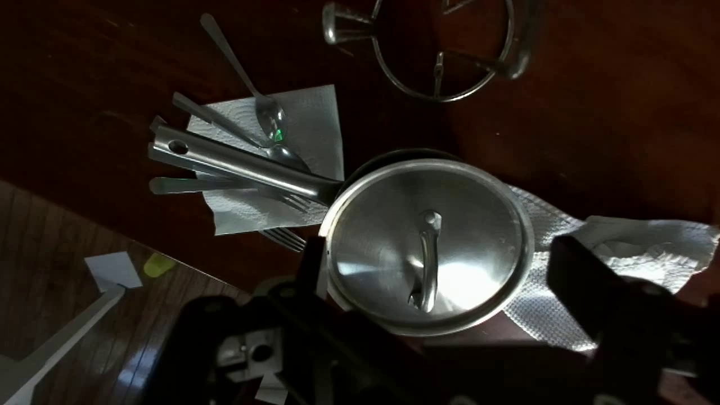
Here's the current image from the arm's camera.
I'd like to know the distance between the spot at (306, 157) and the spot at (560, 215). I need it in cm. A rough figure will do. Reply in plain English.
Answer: Around 26 centimeters, point to point.
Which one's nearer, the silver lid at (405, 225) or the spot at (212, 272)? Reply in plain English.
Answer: The nearer one is the silver lid at (405, 225).
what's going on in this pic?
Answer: A wrist or gripper camera looks down at a shiny lidded pot on a dark table, with cutlery on a paper towel beside it.
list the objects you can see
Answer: A lidded metal pot, spoons and forks, white paper towels, a round metal stand and parts of a black gripper.
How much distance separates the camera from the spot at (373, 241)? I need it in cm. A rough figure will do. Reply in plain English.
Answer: 36 centimeters, roughly.
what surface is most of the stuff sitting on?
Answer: A dark reddish-brown tabletop.
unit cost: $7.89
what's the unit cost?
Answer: The unit cost is $7.89.
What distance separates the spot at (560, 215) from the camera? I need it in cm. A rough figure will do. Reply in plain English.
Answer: About 41 centimeters from the camera.
